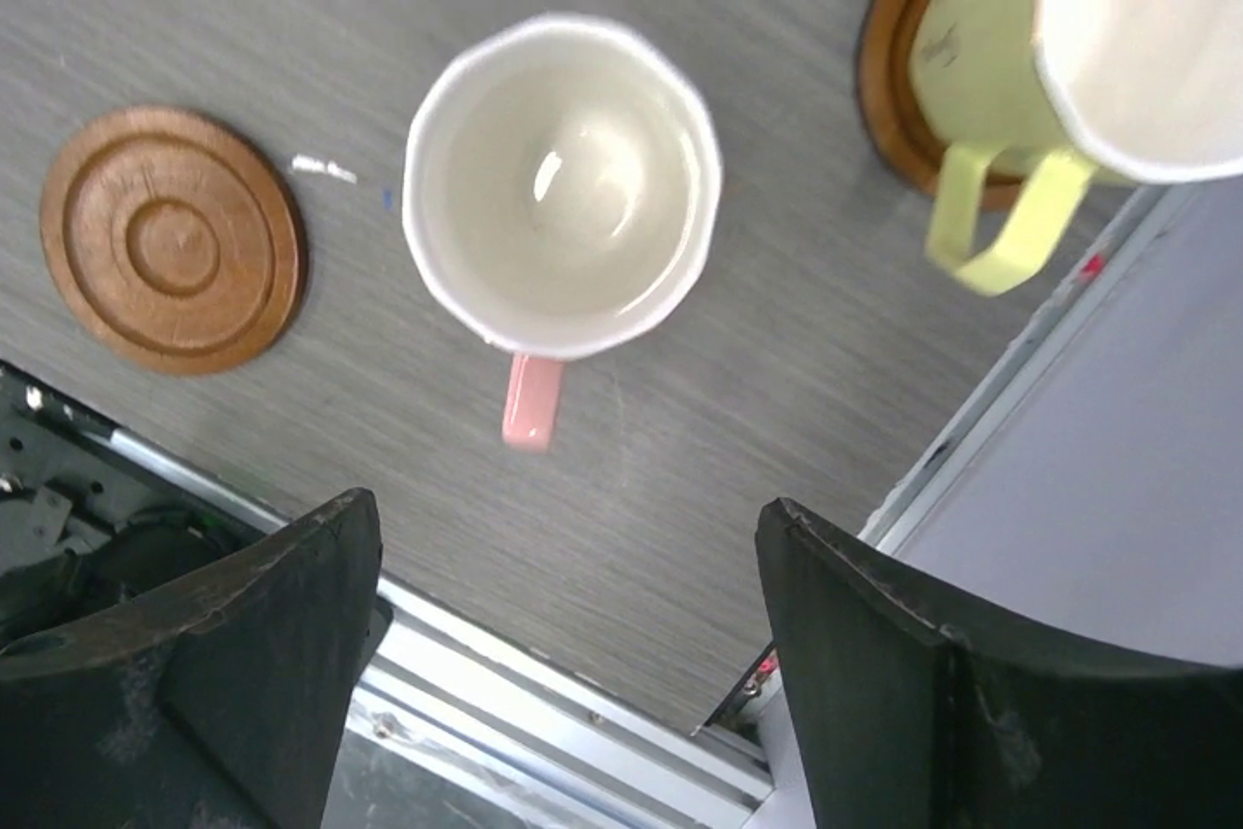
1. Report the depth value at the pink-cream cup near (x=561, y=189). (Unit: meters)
approx. 0.296 meters
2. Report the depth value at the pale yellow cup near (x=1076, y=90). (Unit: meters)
approx. 0.181 meters
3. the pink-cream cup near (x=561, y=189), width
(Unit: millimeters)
approx. 81 millimeters
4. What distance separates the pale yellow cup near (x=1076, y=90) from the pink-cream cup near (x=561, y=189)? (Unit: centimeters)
approx. 17.3 centimeters
